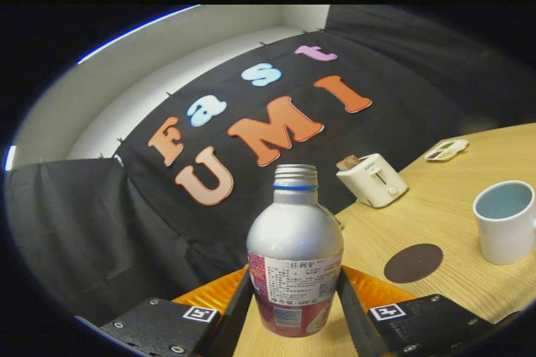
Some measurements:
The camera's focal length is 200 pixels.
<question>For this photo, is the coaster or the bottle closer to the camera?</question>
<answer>I'd say the bottle.</answer>
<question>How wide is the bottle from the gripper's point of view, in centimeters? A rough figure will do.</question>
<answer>About 6 centimetres, judging by the image.</answer>
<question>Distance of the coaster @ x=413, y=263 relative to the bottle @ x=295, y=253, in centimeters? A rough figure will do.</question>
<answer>Estimated: 23 centimetres.</answer>
